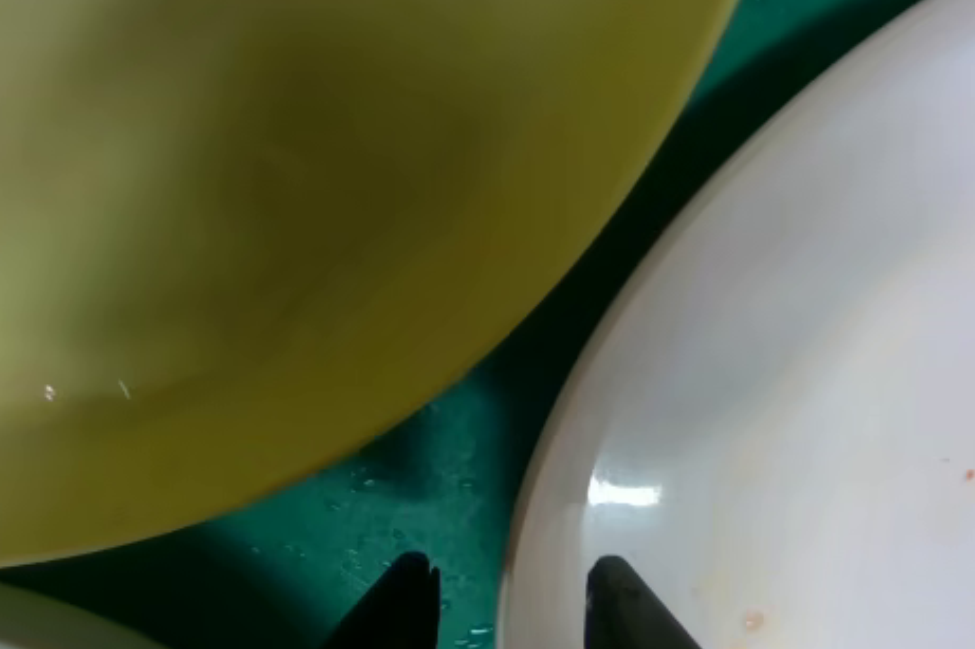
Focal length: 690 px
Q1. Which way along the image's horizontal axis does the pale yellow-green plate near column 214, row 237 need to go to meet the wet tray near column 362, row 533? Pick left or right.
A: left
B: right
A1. B

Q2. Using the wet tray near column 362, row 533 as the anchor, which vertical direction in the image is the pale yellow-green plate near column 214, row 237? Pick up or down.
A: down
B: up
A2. B

